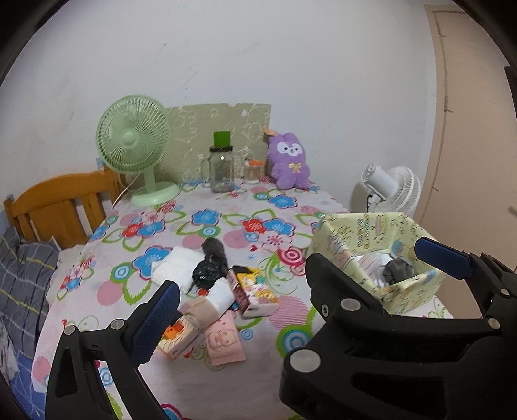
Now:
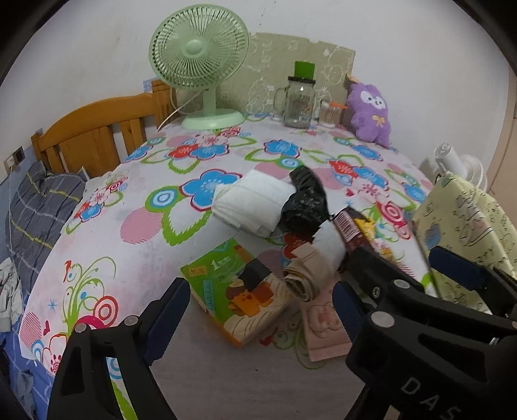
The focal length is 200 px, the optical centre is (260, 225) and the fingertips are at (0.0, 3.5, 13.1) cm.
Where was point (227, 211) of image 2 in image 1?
[160, 280]
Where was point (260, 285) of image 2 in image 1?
[176, 323]
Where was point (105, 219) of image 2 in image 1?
[84, 289]
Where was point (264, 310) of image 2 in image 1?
[178, 336]
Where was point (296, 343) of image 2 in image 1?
[205, 356]
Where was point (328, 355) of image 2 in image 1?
[223, 361]
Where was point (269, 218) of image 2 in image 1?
[185, 281]
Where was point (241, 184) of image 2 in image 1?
[167, 260]
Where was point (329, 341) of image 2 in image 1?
[223, 353]
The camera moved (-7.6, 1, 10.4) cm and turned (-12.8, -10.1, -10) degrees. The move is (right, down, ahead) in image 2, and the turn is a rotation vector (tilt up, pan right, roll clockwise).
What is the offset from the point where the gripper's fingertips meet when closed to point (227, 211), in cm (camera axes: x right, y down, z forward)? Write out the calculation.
In image 1: (160, 280)
Lens distortion: too large to triangulate
Estimated depth ~ 19.4 cm
Right of the camera = (x - centre x) * depth / focal length = (227 - 260) * 19.4 / 200 = -3.2 cm
Down from the camera = (y - centre y) * depth / focal length = (211 - 225) * 19.4 / 200 = -1.4 cm
From the fingertips = (right, down, depth) - fingertips = (-3.2, -1.4, 19.4) - (0.0, 3.5, 13.1) = (-3.2, -4.9, 6.3) cm
Between the fingers? no
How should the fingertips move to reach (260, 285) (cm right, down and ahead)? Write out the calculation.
In image 1: (176, 323)
Lens distortion: too large to triangulate
Estimated depth ~ 13.5 cm
Right of the camera ~ 0.0 cm
Down from the camera ~ 4.2 cm
From the fingertips = (right, down, depth) - fingertips = (0.0, 4.2, 13.5) - (0.0, 3.5, 13.1) = (0.0, 0.7, 0.4) cm
Between the fingers? yes
